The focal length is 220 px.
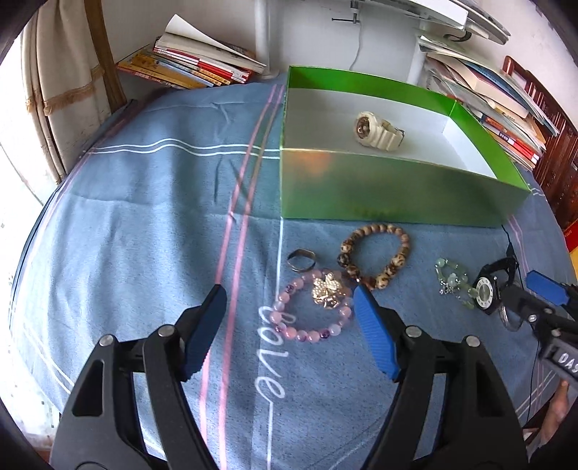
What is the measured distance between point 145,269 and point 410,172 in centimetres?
22.1

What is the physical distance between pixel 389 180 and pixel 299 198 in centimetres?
6.8

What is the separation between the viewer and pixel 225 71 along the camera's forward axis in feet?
1.081

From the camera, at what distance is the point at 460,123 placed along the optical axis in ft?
0.794

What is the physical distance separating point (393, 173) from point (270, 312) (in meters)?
0.128

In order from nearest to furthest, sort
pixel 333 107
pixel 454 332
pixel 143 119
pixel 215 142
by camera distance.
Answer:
pixel 454 332, pixel 215 142, pixel 333 107, pixel 143 119

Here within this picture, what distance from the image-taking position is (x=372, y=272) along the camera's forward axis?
163mm

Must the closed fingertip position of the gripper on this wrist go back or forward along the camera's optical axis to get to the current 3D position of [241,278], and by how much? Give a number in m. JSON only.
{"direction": "forward", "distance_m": 0.029}

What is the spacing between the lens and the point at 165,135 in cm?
26.3

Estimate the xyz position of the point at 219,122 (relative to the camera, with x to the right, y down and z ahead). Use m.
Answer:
(-0.100, -0.154, 0.281)

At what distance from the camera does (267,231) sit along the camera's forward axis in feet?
0.598

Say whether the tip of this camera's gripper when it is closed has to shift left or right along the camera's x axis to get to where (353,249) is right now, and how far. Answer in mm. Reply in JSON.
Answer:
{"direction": "right", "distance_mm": 53}

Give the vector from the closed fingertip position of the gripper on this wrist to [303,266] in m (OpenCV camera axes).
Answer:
(0.011, -0.007, 0.036)

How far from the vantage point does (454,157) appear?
258 mm

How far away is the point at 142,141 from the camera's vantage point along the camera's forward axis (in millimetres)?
265

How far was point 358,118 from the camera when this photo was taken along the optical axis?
23.6cm

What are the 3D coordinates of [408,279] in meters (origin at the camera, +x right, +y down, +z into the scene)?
(0.097, 0.041, 0.159)

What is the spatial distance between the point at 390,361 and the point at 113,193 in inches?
11.99

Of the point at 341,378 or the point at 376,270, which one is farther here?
the point at 376,270

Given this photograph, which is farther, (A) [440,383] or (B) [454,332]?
(B) [454,332]

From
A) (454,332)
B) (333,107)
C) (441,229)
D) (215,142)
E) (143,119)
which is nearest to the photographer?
(454,332)

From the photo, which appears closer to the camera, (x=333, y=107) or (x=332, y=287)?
(x=332, y=287)

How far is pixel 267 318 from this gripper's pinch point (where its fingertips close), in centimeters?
3.3

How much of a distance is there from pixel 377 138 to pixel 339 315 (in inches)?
7.63

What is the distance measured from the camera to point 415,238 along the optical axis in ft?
0.591

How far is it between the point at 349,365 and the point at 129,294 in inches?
7.04

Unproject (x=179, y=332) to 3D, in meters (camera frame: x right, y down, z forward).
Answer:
(-0.041, 0.038, 0.069)
